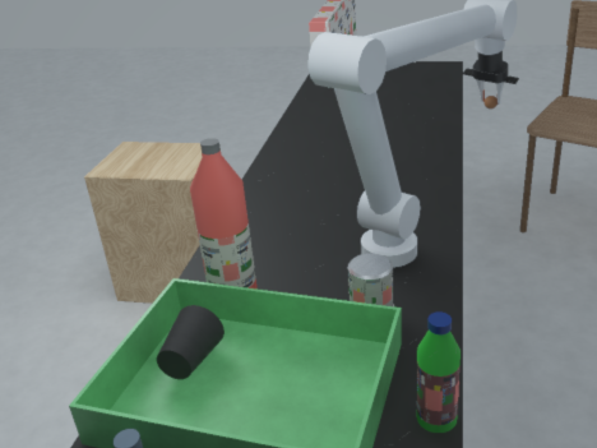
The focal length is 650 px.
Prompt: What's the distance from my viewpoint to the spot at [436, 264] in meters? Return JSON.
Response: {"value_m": 1.249}

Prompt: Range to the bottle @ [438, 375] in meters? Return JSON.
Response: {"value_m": 0.852}

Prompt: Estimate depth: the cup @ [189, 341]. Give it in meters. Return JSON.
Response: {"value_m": 1.009}

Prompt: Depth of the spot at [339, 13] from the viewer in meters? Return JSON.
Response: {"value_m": 2.670}

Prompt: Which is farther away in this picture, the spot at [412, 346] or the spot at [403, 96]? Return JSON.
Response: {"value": "spot at [403, 96]"}

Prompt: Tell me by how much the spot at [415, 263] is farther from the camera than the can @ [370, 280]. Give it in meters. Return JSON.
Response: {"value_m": 0.212}

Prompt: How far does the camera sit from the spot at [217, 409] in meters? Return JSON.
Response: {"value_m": 0.978}

